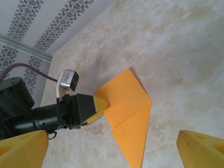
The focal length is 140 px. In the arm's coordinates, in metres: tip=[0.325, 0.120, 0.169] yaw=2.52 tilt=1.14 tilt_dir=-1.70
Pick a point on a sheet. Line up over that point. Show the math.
Sheet: pixel (129, 101)
Where the gripper would land: (194, 145)
Gap right in the image ≈ -0.096 m
Gap up in the image ≈ 0.088 m
Image right, in the arm's axes = (cos(yaw), sin(yaw)) = (cos(2.52), sin(2.52)) = (-0.813, 0.582)
Image up, in the arm's axes = (-sin(yaw), cos(yaw)) = (-0.582, -0.813)
Move = gap right * image right + gap up * image up = -0.096 * (-0.813, 0.582) + 0.088 * (-0.582, -0.813) = (0.027, -0.127) m
Goal = tip + move = (0.325, 0.120) + (0.027, -0.127) = (0.352, -0.007) m
Length of the move = sqrt(0.027^2 + (-0.127)^2) = 0.130 m
Lined up already (within 0.02 m)? 0.130 >= 0.02, so no
